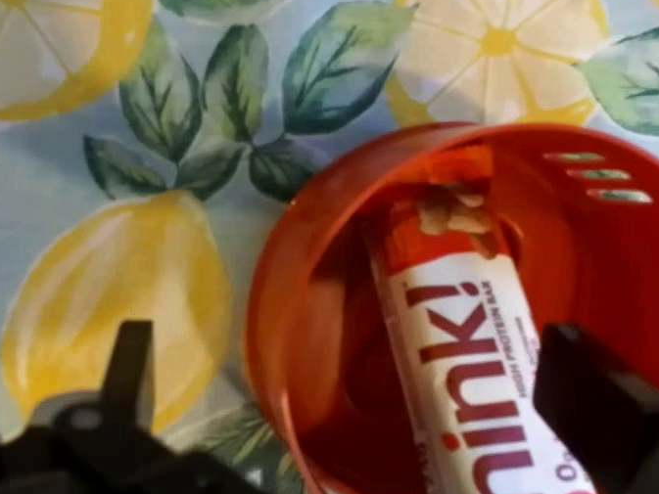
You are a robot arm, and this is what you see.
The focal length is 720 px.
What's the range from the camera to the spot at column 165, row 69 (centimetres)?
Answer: 22 cm
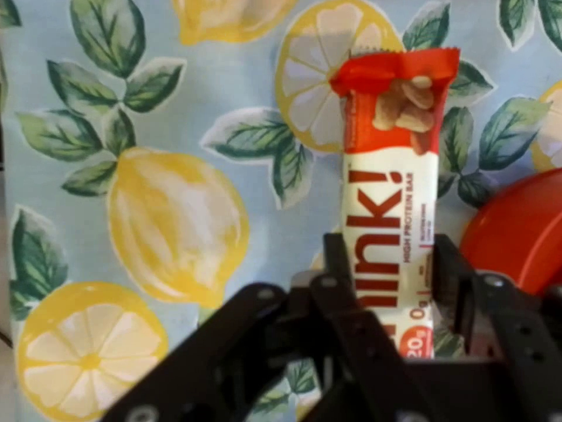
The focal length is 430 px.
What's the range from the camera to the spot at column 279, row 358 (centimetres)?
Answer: 12 cm
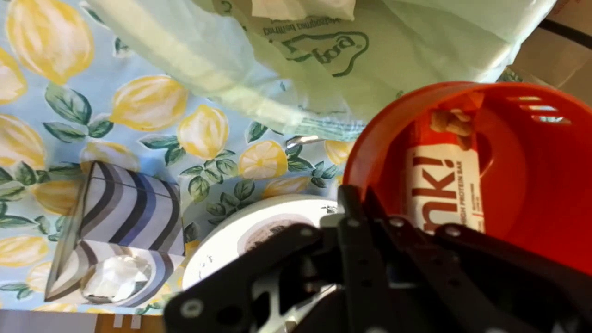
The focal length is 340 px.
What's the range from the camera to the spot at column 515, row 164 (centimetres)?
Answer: 21 cm
